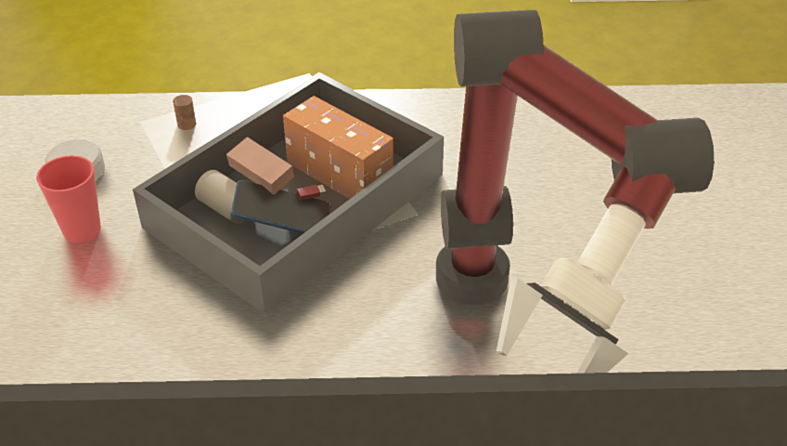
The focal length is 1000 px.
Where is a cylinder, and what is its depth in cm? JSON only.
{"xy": [185, 111], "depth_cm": 161.6}
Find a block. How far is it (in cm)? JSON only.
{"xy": [260, 165], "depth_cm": 145.0}
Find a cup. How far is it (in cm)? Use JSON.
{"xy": [71, 203], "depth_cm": 138.5}
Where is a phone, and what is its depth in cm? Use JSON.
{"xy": [277, 207], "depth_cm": 143.4}
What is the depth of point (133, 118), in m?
1.66
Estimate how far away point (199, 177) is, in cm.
149.8
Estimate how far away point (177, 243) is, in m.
1.41
